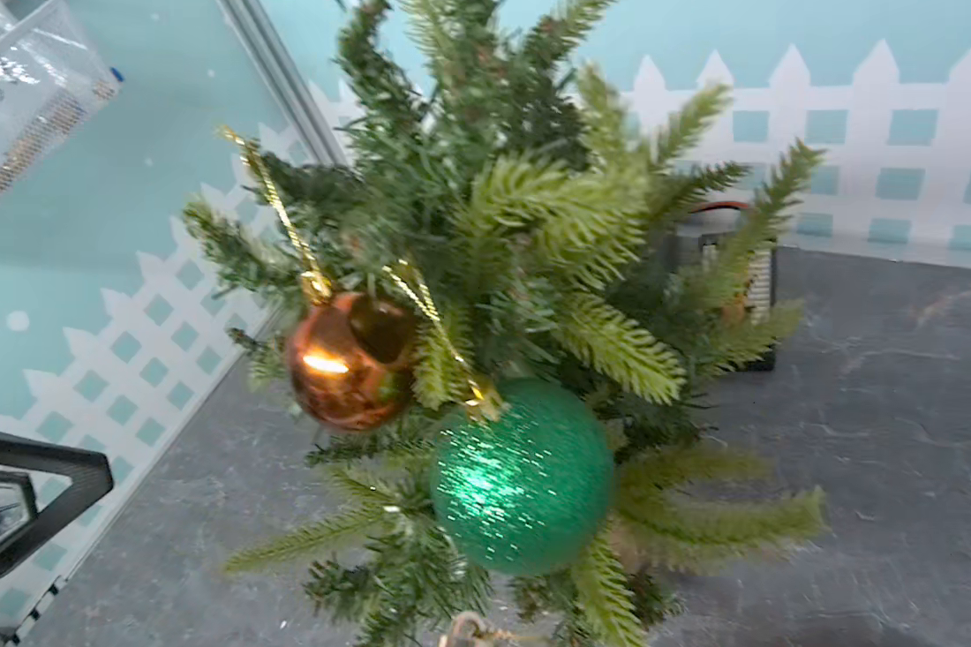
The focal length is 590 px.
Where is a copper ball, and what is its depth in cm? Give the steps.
Pixel: (350, 342)
Edge pixels: (344, 430), (354, 293)
Apparent span = √((354 - 344)² + (430 - 293)²) = 137 px
Physical span ≈ 4.3 cm
Depth = focal length · physical span / apparent span = 590 · 4.3 / 137 = 18.5 cm
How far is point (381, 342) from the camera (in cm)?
18.9
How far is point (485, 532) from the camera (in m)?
0.177
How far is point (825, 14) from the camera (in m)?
0.456
